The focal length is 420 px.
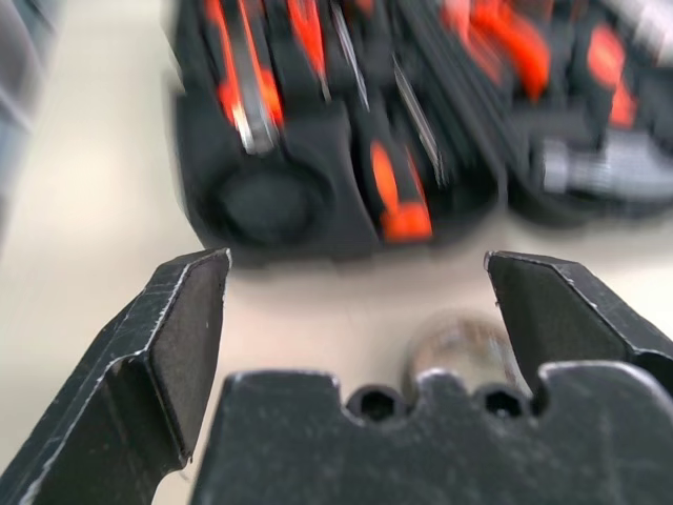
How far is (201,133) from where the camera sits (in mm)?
201

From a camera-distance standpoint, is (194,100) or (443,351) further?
(194,100)

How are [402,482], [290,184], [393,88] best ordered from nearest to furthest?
[402,482] → [290,184] → [393,88]

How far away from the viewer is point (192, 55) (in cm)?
22.8

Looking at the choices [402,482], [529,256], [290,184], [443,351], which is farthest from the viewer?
[290,184]

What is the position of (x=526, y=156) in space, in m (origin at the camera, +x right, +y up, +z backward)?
(0.101, 0.049, -0.214)

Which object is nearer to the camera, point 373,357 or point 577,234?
point 373,357

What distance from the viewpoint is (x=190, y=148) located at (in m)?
0.193

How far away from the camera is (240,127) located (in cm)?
21.0

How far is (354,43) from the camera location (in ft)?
0.850

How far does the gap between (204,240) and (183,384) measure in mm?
105

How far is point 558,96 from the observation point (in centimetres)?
24.1

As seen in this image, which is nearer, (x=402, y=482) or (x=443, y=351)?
(x=402, y=482)

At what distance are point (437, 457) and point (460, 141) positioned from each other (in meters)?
0.194

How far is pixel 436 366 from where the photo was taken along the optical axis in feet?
0.527

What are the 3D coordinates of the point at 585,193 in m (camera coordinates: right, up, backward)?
(0.125, 0.028, -0.202)

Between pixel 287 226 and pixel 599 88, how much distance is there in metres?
0.207

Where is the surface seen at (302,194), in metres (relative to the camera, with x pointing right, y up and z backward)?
(-0.013, 0.026, -0.192)

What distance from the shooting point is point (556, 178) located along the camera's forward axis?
0.676ft

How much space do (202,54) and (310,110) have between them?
0.227ft

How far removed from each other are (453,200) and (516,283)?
0.396 feet

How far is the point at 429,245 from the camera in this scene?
0.172 meters

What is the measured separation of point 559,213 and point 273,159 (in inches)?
5.36
